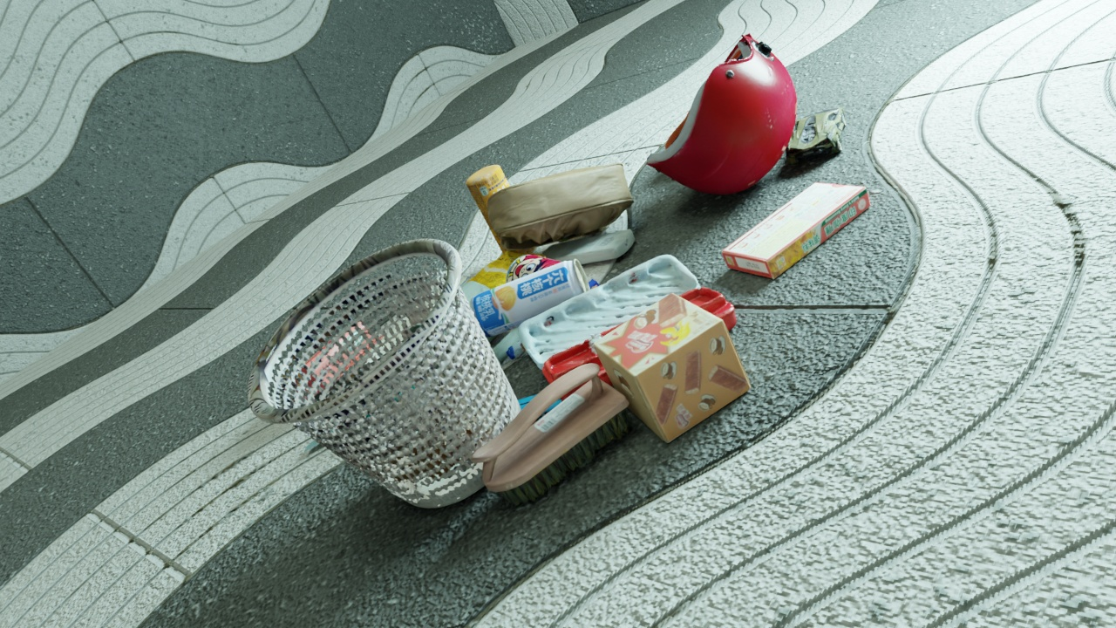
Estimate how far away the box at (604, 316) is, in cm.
84.3
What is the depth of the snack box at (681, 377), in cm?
72.6
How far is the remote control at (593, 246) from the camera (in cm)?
112.5
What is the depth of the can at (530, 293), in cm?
93.7
